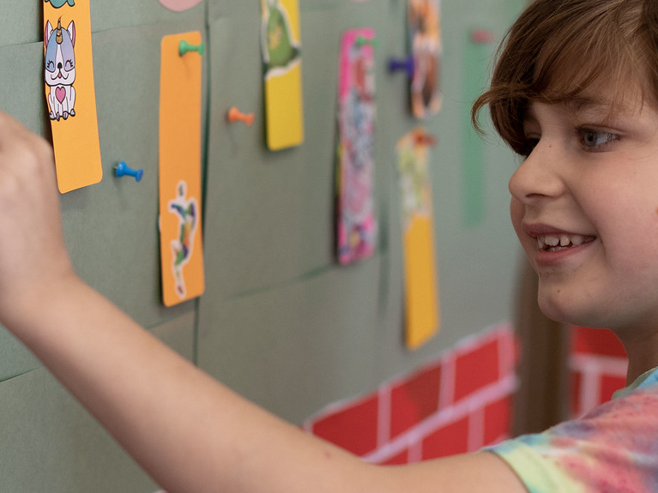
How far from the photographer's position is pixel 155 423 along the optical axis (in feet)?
2.38

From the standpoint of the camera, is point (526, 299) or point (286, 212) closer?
point (286, 212)

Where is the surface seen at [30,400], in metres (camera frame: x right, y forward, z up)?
(-0.19, 0.96, -0.10)

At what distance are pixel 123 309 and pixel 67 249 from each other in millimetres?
113

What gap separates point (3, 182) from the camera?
0.75 m

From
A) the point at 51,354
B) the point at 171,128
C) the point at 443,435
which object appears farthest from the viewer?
the point at 443,435

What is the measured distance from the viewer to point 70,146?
37.6 inches

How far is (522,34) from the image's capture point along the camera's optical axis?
1.00m

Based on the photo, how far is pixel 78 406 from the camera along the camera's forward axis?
1.00 metres

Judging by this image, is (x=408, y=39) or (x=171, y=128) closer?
(x=171, y=128)

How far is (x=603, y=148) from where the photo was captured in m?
0.93

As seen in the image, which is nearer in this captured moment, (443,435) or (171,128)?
(171,128)

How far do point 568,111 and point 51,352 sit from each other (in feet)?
1.24

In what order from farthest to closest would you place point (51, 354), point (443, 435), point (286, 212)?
point (443, 435) > point (286, 212) > point (51, 354)

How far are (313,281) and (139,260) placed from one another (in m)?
0.30

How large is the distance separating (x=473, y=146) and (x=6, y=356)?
85 cm

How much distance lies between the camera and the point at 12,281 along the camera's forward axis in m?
0.74

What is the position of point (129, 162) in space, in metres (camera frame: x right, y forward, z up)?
(-0.13, 1.02, 0.06)

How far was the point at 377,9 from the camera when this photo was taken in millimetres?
1407

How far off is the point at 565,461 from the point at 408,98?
2.52ft

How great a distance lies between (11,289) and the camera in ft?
2.44

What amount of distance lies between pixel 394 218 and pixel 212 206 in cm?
38

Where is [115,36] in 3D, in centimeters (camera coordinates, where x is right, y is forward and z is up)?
(-14, 99, 14)
